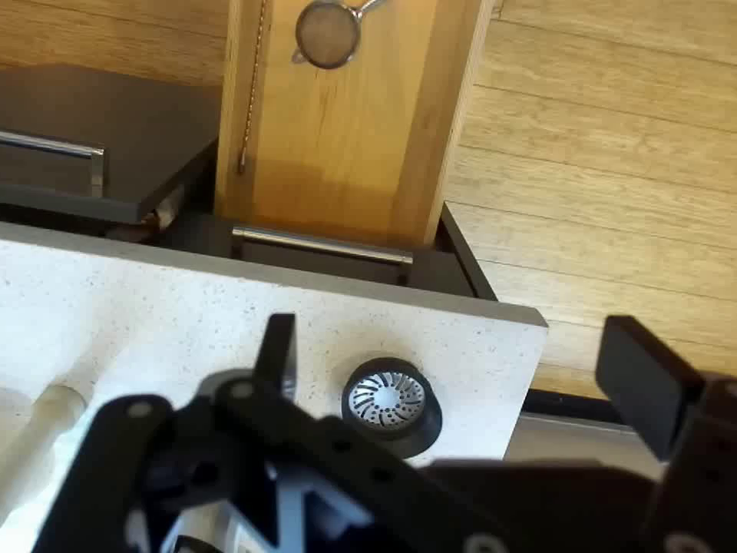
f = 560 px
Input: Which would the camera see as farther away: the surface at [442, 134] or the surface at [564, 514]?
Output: The surface at [442, 134] is more distant.
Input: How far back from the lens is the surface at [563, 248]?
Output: It's about 133.3 cm away.
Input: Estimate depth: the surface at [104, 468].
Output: Close to 9.1 cm.
